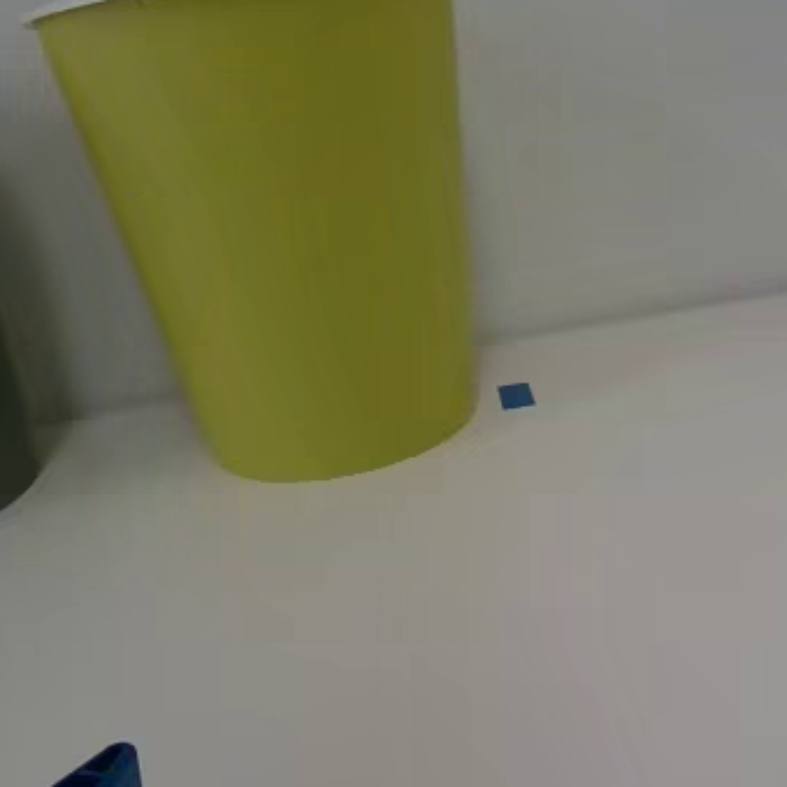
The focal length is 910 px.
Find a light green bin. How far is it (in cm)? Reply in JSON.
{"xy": [298, 205], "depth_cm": 40.2}
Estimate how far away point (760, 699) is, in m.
0.283
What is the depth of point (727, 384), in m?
0.507
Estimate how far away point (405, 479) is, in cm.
45.9
